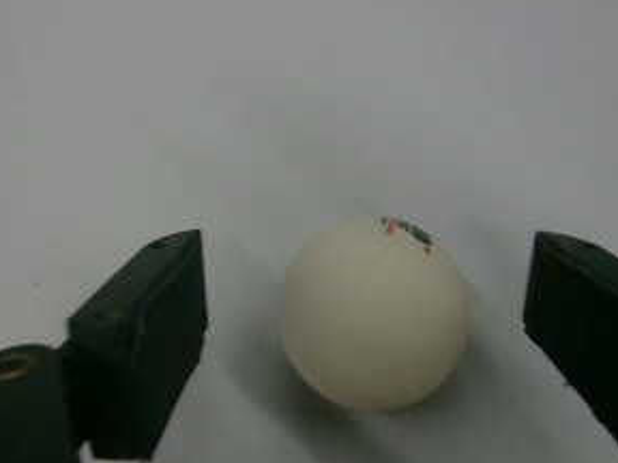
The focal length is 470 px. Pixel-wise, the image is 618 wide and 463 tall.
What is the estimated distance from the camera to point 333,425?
0.107 metres

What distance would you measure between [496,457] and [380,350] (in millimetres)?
47

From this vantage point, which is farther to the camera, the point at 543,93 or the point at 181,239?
the point at 543,93

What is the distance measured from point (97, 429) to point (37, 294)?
6.7 centimetres

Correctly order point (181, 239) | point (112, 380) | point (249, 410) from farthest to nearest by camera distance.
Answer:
point (249, 410) → point (181, 239) → point (112, 380)

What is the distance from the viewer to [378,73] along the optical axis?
0.487 ft

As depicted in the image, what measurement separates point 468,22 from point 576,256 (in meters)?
0.111

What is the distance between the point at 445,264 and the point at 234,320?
0.055 metres

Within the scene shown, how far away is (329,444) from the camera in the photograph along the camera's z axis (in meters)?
0.106

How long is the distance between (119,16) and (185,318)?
12.2 centimetres

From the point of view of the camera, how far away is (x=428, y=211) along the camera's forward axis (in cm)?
12.9

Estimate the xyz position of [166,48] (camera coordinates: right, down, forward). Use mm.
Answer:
(-46, -59, 152)

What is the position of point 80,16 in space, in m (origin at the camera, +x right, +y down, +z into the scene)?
(-0.076, -0.072, 0.157)

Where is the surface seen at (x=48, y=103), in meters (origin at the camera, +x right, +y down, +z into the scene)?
(-0.078, -0.038, 0.143)

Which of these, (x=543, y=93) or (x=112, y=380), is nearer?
(x=112, y=380)

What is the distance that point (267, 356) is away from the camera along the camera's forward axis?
11.3cm

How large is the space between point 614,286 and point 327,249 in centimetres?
4.9

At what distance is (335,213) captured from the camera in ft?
0.422

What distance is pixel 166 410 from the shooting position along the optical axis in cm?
7.4

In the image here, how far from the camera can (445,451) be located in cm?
10.5

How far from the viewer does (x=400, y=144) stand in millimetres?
138

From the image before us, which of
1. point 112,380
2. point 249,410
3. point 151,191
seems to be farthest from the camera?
point 151,191

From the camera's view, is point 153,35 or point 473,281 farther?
point 153,35
